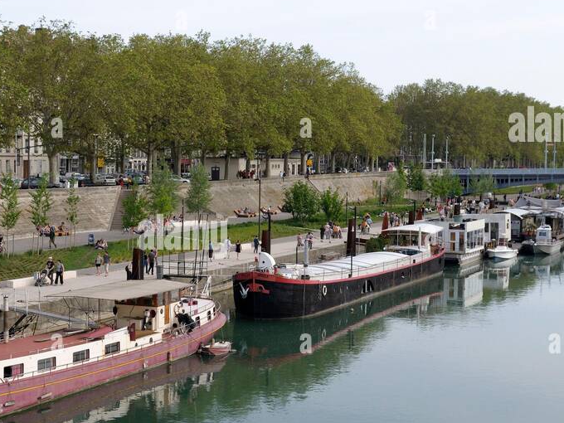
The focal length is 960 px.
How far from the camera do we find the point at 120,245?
70.8 metres

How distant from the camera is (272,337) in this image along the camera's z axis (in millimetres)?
56532

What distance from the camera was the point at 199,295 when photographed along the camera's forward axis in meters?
55.1

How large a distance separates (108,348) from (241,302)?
19.0 metres

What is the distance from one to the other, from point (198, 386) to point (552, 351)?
20.5 m

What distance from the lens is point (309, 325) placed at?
60819 mm

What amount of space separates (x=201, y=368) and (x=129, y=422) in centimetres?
976

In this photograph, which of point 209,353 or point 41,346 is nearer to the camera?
point 41,346

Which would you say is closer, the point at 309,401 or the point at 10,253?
the point at 309,401

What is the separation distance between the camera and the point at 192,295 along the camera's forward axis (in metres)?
55.2

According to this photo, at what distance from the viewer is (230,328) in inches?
2291

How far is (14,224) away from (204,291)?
59.2ft

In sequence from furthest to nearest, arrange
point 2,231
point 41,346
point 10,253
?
point 2,231 > point 10,253 > point 41,346

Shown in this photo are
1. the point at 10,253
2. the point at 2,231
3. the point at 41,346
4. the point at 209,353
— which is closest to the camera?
the point at 41,346

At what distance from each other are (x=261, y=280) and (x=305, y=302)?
3.83 metres

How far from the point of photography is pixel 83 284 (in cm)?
5558

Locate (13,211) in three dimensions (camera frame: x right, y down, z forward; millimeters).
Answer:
(-19805, -83, 69294)

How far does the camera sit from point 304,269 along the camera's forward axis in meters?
64.2

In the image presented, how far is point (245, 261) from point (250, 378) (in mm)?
25190

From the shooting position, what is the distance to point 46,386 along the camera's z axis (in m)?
38.0

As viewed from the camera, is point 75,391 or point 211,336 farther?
point 211,336

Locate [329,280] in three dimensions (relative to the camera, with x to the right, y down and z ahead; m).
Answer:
(3.19, 4.69, 64.95)

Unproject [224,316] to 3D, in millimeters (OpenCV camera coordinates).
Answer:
(-3225, 5895, 53461)
